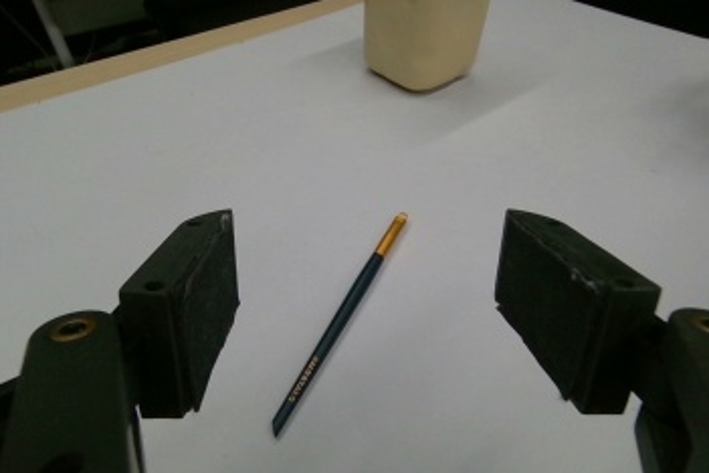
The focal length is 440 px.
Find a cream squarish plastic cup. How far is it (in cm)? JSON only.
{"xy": [423, 33], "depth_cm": 34.4}
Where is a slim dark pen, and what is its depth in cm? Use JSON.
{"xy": [372, 267], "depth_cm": 24.4}
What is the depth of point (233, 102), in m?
0.377
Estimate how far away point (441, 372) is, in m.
0.206
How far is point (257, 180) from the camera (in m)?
0.304
